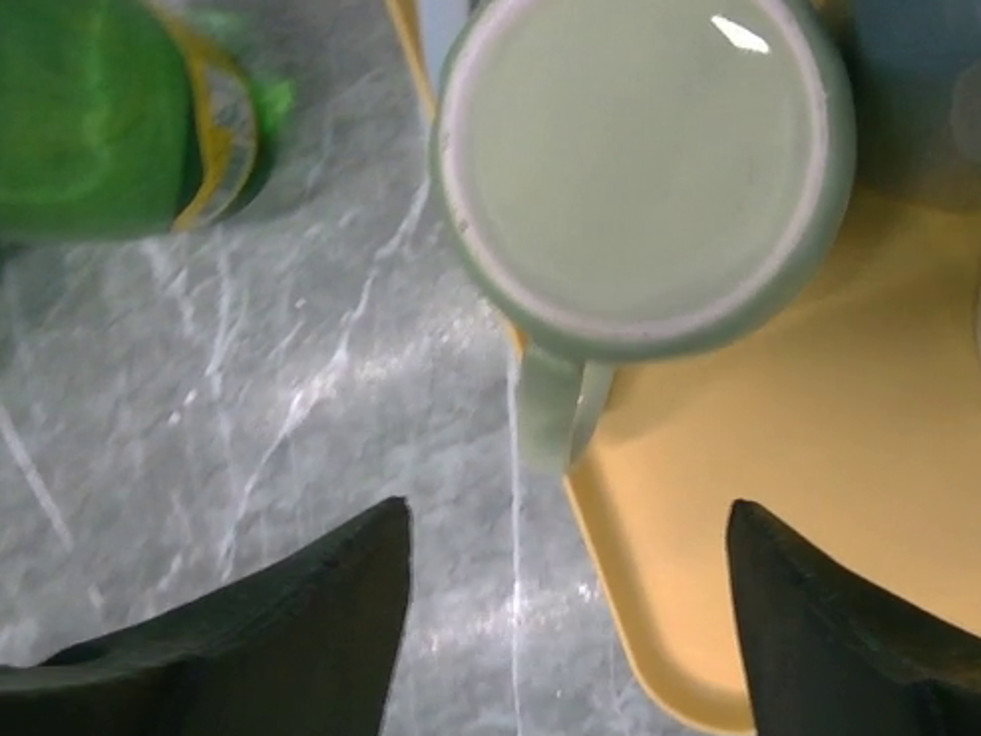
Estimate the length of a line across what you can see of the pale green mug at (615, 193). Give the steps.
Real size ≈ 7.5 cm
Endpoints: (459, 244), (852, 116)
Size in pixels = √((852 − 459)² + (244 − 116)²) = 413 px
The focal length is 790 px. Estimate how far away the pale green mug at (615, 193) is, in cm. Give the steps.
Distance = focal length × real size ÷ size in pixels = 790 × 7.5 ÷ 413 = 14.3 cm
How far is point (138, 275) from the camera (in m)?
0.266
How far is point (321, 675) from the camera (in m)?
0.102
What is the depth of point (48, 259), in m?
0.271
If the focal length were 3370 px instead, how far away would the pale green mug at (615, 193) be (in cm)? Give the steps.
Distance = focal length × real size ÷ size in pixels = 3370 × 7.5 ÷ 413 = 61.2 cm
